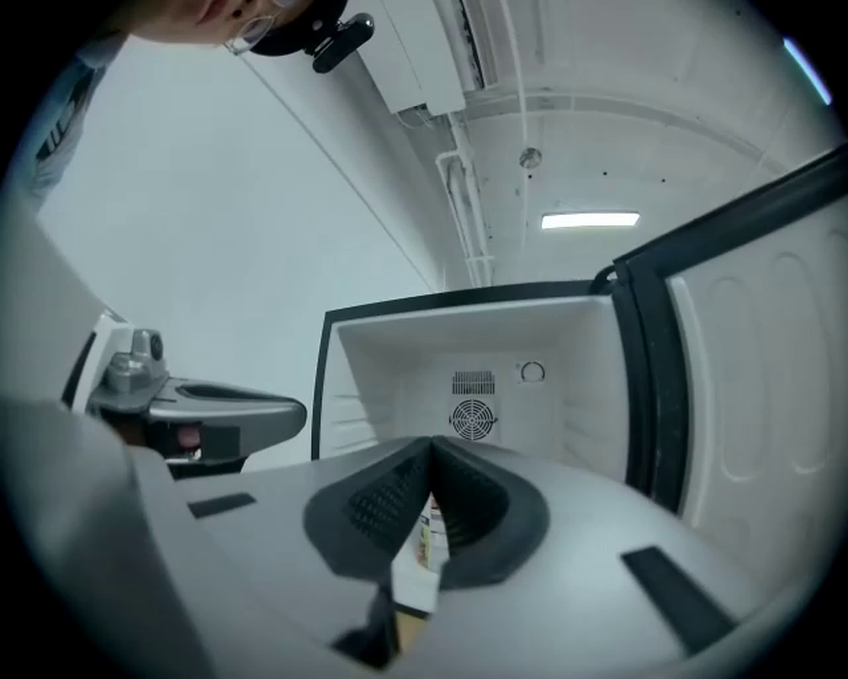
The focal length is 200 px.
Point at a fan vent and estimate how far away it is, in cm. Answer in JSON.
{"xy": [472, 418], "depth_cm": 38.7}
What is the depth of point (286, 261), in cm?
65.3
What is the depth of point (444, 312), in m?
0.251
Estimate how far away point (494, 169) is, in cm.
217.2
